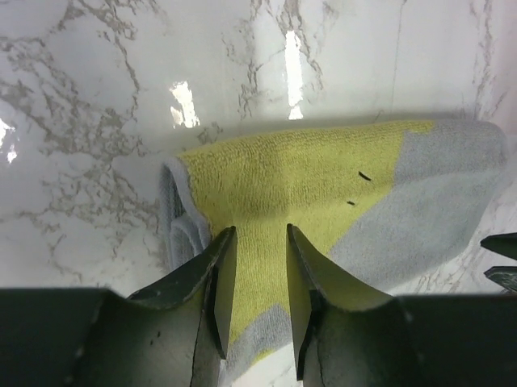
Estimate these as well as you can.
the towel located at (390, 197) offset from the jaw tips along pointing direction (cm) ... 4.4
sideways offset of the towel from fingertips (cm; positive means right) ... 8.2
